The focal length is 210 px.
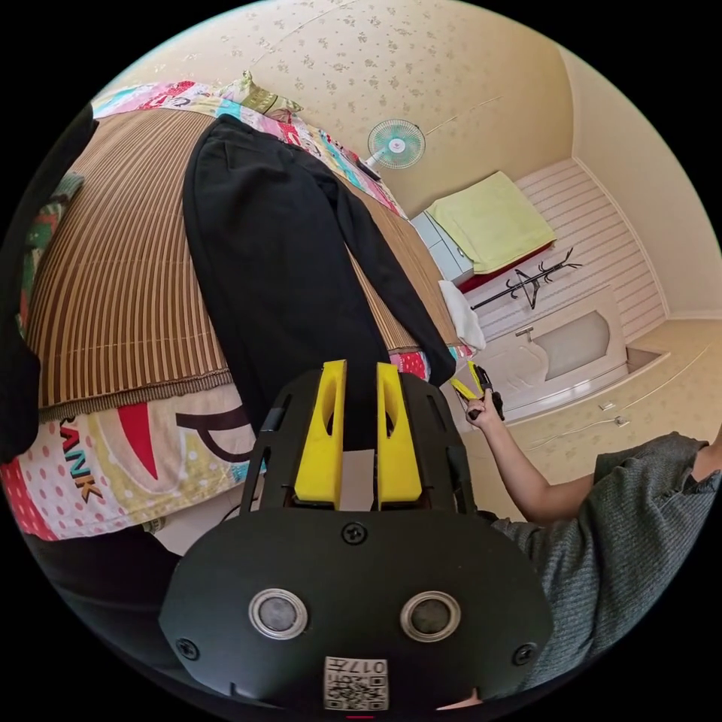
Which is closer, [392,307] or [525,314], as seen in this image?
[392,307]

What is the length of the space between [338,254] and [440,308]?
27.47 inches

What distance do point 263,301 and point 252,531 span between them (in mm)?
279

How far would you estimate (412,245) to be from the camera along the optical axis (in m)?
1.07

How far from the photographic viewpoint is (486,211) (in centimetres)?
185.2

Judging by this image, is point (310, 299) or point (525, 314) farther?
point (525, 314)

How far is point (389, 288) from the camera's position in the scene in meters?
0.56

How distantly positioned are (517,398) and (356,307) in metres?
2.79

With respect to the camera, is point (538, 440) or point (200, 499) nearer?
point (200, 499)

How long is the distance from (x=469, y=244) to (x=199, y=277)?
2.63 meters

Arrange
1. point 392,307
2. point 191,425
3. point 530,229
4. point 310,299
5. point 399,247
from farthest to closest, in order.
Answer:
point 530,229 > point 399,247 > point 392,307 > point 310,299 > point 191,425

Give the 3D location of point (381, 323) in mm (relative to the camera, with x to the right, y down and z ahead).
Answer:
(43, -109, 502)

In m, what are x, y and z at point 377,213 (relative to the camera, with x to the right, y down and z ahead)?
(0.068, -0.789, 0.906)

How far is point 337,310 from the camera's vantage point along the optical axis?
0.36m

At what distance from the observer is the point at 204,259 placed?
0.675 ft

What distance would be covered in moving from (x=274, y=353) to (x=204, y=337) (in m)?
0.09

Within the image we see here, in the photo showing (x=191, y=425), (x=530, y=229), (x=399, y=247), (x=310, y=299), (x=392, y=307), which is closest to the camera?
(x=191, y=425)

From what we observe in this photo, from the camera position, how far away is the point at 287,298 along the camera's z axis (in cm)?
29.4

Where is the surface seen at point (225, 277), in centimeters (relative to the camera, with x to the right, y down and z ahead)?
(-18.0, -12.0, 22.7)

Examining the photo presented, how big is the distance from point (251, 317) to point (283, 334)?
0.05 m

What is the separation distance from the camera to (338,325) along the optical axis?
0.35 meters

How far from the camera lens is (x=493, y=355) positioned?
2427 mm

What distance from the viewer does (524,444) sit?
4.217 feet
